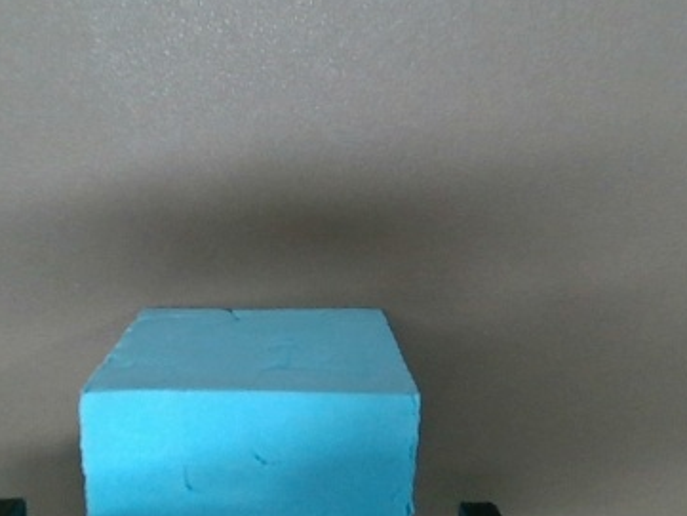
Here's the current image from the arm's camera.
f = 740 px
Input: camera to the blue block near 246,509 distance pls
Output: 13.2 centimeters
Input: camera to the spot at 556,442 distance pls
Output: 20.0 centimeters
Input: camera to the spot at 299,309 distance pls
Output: 18.5 centimeters
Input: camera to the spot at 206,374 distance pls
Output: 13.6 centimeters
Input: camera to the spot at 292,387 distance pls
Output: 13.2 centimeters
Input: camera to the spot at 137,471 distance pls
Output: 12.9 centimeters
